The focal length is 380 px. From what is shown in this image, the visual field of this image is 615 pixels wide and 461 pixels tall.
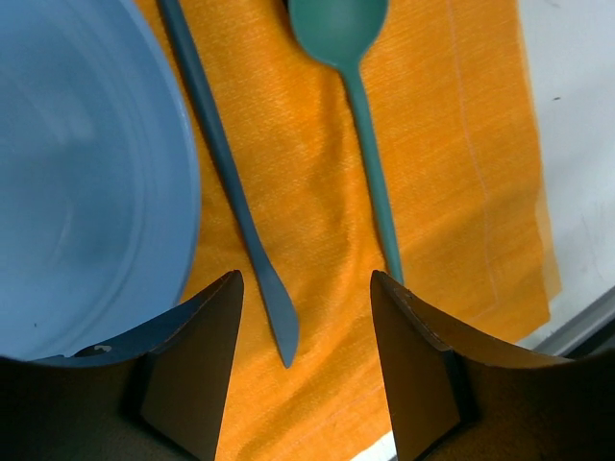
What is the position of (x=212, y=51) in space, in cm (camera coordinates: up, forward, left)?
(6.9, 13.9, 3.6)

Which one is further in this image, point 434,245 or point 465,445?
point 434,245

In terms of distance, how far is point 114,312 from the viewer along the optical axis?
145 millimetres

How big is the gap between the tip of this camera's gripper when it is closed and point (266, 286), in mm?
35

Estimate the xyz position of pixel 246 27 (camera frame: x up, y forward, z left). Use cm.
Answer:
(7.8, 14.0, 2.4)

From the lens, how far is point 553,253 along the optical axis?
26.5cm

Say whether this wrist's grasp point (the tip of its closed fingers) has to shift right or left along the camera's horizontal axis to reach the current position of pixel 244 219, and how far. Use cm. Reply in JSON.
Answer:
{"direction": "left", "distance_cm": 2.7}

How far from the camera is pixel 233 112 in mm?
150

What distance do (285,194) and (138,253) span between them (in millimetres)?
66

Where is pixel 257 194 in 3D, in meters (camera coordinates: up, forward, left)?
(0.018, 0.165, 0.023)

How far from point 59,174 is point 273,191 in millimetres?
81

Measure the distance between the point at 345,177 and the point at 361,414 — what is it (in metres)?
0.150

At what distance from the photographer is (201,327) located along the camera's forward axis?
9.4cm

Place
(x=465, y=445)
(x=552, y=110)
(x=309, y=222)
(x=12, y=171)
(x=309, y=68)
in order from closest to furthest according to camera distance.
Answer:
(x=465, y=445), (x=12, y=171), (x=309, y=68), (x=309, y=222), (x=552, y=110)

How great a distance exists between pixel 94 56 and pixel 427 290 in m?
0.194

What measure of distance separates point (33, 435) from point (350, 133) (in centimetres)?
15.2

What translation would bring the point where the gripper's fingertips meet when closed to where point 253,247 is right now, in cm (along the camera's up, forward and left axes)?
(1.2, 2.0, 2.4)

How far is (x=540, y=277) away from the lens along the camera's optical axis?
10.36 inches

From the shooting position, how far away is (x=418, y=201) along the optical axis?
201mm

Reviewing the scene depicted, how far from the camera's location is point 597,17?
0.218 meters

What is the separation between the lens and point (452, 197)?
20.9 cm

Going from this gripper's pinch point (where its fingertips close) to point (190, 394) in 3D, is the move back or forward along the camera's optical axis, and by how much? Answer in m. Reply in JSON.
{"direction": "back", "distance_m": 0.062}

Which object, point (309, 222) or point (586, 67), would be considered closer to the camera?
point (309, 222)

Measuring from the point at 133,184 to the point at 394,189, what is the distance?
12.2cm

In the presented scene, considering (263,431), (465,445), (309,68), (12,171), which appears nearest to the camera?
(465,445)

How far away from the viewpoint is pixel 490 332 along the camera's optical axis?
0.850ft
